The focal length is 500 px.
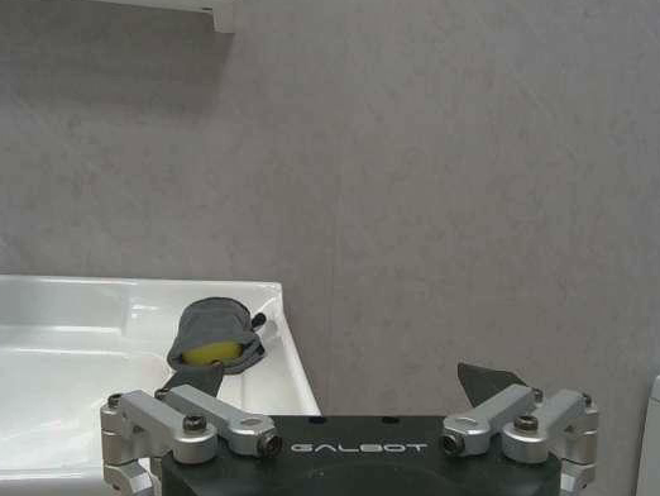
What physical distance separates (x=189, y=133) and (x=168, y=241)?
0.16 m

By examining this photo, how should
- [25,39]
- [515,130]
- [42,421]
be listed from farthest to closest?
[515,130] → [25,39] → [42,421]

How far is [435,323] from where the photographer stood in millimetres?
824

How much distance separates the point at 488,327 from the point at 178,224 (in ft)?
1.75

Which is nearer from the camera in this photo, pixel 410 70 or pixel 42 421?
pixel 42 421

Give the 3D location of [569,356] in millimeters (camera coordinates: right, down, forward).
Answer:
(422, 191, 875)

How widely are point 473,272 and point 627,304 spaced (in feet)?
1.00

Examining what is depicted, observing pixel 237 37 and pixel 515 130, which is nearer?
pixel 237 37

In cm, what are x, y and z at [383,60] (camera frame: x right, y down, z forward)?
(8.1, -28.6, 76.0)

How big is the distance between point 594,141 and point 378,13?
1.375 ft

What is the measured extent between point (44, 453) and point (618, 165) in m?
0.95

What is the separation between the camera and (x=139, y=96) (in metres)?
0.70

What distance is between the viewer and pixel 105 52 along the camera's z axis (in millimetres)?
683

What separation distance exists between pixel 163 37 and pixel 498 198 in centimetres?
56.8

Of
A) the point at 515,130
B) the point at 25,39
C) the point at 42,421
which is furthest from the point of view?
the point at 515,130

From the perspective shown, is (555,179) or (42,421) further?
(555,179)

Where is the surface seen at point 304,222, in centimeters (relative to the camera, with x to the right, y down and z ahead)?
(-4.1, -4.0, 76.4)

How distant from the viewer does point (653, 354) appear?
90.7 centimetres

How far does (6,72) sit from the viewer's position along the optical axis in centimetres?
66.1

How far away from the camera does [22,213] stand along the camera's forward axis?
2.235 feet

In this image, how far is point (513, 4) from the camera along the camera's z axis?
788 millimetres

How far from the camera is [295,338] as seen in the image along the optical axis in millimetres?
781

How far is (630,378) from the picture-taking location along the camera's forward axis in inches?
35.57
